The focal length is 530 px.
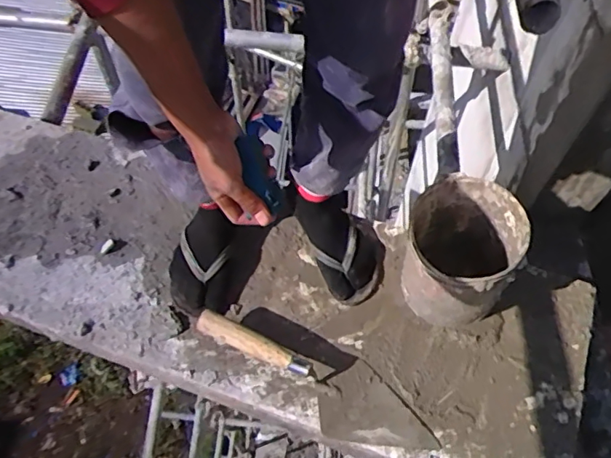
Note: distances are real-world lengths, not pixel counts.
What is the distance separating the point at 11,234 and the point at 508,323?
925 millimetres

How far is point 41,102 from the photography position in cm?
128.4

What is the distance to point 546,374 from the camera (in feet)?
2.811

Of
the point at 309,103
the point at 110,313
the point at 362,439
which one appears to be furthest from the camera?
the point at 110,313

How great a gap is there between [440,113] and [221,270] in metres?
0.661

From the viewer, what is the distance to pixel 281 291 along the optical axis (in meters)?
0.940

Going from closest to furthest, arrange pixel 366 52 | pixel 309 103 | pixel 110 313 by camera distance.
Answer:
pixel 366 52
pixel 309 103
pixel 110 313

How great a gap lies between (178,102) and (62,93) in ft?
3.110

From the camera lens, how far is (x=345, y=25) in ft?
1.842

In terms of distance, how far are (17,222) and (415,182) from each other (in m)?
2.102

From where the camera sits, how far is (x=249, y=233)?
98.1cm

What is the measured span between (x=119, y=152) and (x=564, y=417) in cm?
95.9

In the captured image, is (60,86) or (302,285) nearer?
(302,285)

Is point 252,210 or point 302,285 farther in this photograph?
point 302,285

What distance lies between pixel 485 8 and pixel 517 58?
1.297 ft

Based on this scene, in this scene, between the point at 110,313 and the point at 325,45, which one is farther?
the point at 110,313

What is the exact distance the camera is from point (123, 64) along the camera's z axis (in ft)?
1.867

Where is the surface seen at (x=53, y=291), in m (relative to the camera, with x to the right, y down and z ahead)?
(-0.449, 0.112, 0.940)

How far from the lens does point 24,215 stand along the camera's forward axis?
103.0 cm

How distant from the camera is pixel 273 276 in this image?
955mm

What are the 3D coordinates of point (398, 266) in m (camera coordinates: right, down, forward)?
(0.170, 0.069, 0.969)

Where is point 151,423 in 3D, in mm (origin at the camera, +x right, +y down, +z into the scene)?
(-645, 816, 2213)

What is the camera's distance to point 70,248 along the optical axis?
98.8 cm
